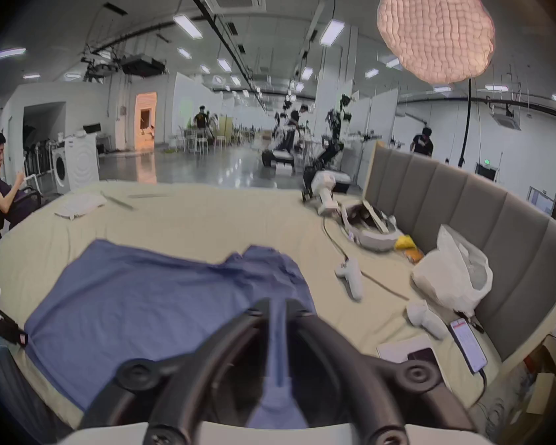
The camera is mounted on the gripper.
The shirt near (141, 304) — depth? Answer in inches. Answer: Approximately 12 inches.
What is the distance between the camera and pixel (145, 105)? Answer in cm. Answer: About 497 centimeters.
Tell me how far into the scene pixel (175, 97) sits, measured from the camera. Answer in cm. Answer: Depth: 501 centimeters.
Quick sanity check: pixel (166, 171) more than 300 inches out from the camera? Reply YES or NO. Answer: NO
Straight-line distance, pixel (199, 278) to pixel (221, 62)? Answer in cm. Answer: My estimate is 783 centimeters.
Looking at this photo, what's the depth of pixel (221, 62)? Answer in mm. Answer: The depth is 5047 millimeters.
